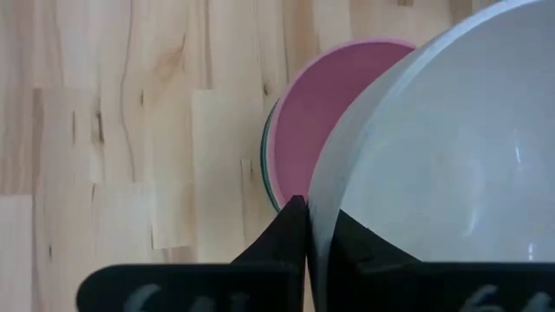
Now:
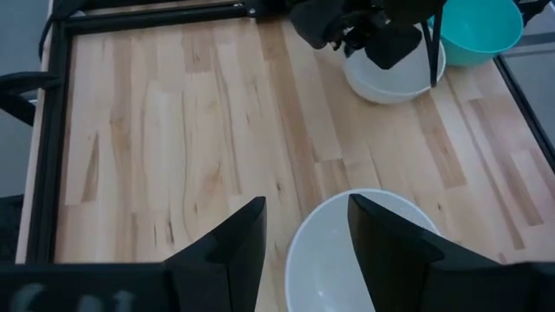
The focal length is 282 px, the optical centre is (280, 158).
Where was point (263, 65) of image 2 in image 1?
out of view
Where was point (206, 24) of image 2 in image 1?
out of view
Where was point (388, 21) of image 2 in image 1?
out of view
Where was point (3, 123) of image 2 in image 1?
out of view
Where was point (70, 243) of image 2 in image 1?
out of view
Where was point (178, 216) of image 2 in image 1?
[112, 105]
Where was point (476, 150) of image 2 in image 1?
hidden
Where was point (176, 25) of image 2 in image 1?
out of view
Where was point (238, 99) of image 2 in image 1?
out of view
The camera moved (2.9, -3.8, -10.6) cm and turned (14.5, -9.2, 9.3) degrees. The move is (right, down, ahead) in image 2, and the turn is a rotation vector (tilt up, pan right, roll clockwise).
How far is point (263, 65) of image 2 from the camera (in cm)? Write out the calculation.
Match in image 1: out of view, so can't triangulate
Estimated depth ≈ 47.6 cm
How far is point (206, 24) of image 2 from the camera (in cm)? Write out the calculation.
Match in image 1: out of view, so can't triangulate
Estimated depth ≈ 50.2 cm
